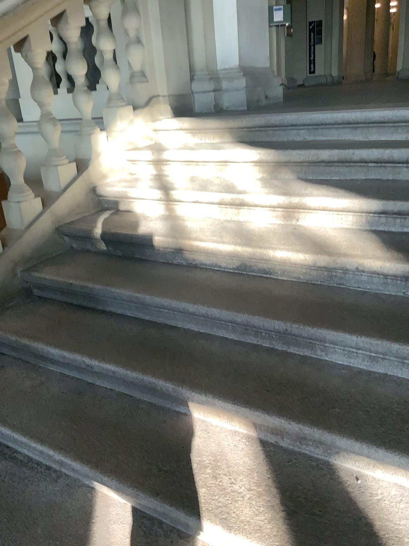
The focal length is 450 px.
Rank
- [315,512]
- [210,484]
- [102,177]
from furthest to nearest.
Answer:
1. [102,177]
2. [210,484]
3. [315,512]

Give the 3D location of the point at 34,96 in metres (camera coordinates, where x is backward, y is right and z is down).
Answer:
(-2.26, -0.84, -0.85)

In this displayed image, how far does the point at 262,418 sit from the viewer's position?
1.39 m

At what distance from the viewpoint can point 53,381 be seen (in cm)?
184

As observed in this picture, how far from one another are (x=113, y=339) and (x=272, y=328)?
2.14 ft

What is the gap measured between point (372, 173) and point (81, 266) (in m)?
1.46

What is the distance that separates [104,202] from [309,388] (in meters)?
1.63

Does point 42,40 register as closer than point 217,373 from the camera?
No

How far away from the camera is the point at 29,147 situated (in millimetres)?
2303

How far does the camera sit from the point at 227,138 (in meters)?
2.72

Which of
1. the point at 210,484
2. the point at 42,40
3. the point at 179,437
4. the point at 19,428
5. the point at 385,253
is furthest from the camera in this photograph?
the point at 42,40

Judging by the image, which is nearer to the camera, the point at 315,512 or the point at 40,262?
the point at 315,512

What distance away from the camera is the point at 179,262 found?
82.1 inches

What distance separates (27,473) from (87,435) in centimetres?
27

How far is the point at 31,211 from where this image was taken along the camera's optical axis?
235 cm

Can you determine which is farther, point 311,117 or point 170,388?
point 311,117

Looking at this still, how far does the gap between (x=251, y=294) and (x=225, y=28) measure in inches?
89.8

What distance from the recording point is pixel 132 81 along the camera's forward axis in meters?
2.89

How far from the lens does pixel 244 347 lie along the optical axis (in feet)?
5.57

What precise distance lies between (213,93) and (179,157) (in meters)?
0.83

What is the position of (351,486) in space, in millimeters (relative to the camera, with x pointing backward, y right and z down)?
(-1250, 407, 602)

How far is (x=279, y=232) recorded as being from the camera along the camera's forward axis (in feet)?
6.64

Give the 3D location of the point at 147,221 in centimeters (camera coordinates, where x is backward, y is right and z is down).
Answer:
(-234, -29, -23)
